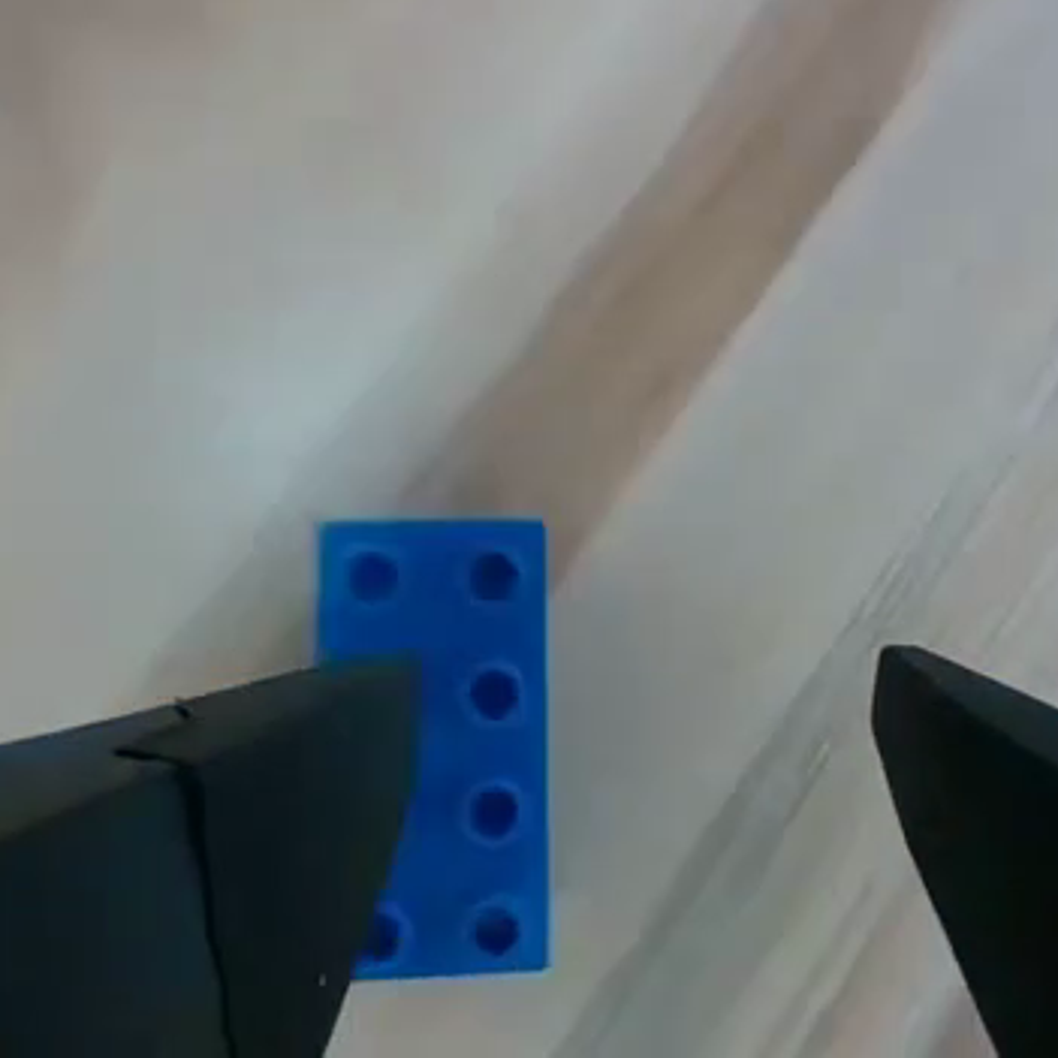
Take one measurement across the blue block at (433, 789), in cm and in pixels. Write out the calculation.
Actual span: about 6.2 cm
Edge pixels: (431, 522), (435, 974)
Span in pixels = sqrt((435 - 431)^2 + (974 - 522)^2) = 452 px
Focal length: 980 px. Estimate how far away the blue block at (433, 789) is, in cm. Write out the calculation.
Distance = focal length * actual span / span in pixels = 980 * 6.2 / 452 = 13.4 cm
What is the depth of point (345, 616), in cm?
13.5
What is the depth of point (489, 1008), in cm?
16.6
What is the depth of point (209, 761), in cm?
6.8
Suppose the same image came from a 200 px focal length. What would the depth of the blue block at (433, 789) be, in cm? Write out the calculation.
Distance = focal length * actual span / span in pixels = 200 * 6.2 / 452 = 2.7 cm
